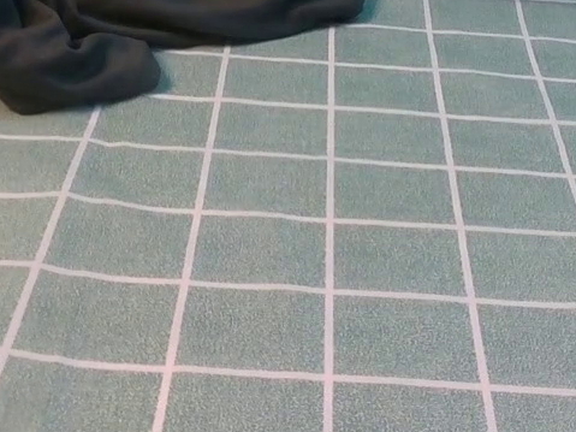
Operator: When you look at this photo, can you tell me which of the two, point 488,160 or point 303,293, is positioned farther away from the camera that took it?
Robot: Between point 488,160 and point 303,293, the more distant from the lens is point 488,160.
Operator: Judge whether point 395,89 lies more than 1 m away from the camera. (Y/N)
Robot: N
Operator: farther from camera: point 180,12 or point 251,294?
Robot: Of the pair point 180,12 and point 251,294, the one farther out is point 180,12.
